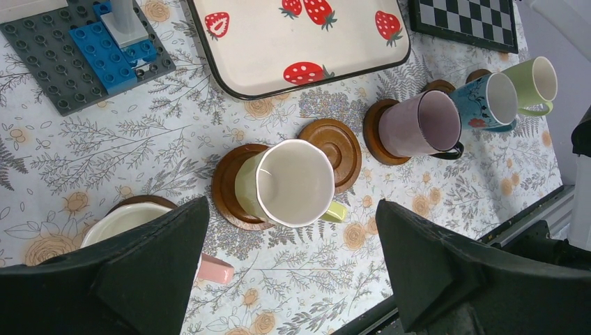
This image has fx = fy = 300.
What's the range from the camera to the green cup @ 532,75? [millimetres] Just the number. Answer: 506
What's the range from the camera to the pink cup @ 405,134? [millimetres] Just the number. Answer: 424
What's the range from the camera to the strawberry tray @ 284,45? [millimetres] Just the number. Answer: 423
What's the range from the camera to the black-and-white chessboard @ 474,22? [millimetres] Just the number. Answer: 601
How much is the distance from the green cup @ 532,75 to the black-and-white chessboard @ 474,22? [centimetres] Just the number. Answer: 17.2
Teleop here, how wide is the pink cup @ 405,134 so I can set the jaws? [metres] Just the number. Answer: 0.116
